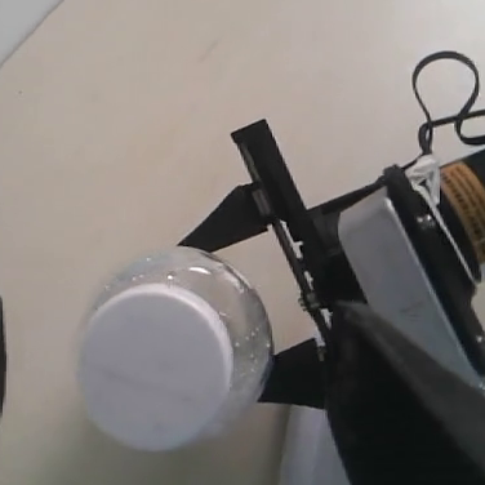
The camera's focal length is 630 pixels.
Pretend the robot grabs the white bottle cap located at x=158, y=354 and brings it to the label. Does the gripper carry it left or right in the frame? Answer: right
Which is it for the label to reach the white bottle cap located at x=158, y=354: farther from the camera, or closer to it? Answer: closer
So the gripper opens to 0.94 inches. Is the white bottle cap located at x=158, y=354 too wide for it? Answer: yes
